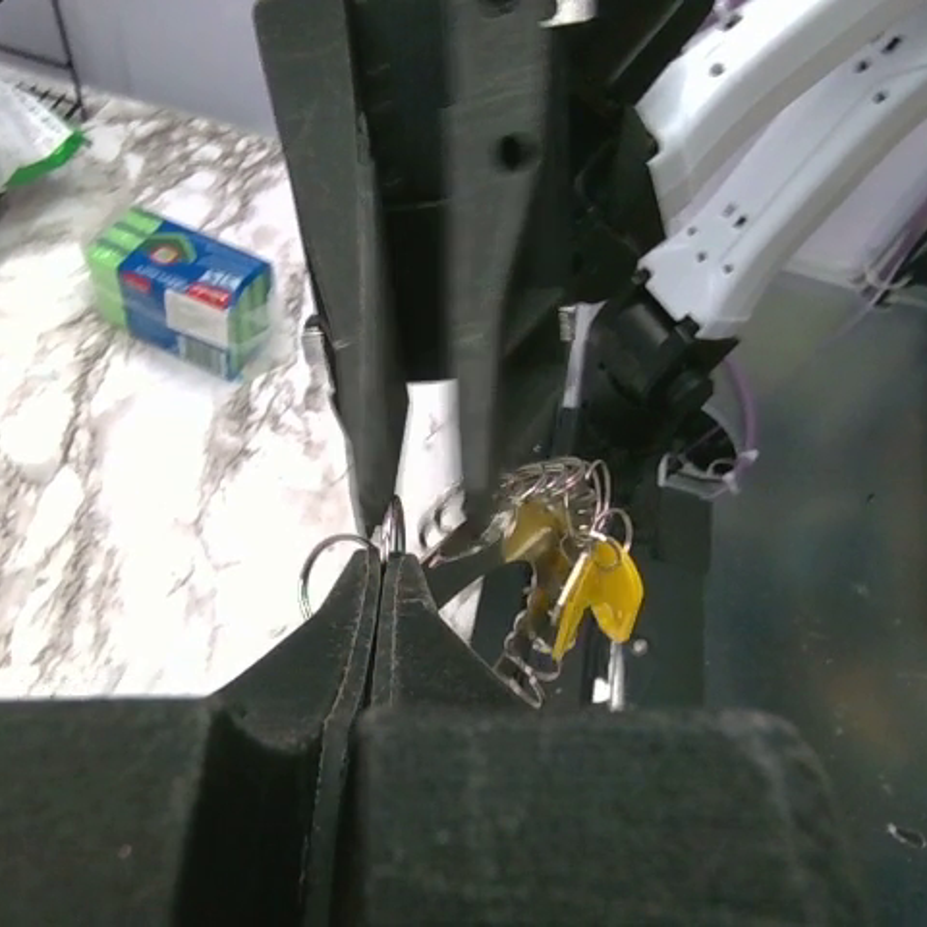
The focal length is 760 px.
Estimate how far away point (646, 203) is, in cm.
31.3
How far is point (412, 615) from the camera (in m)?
0.106
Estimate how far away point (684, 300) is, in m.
0.467
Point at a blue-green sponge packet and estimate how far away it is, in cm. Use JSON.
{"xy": [184, 290], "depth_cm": 52.8}
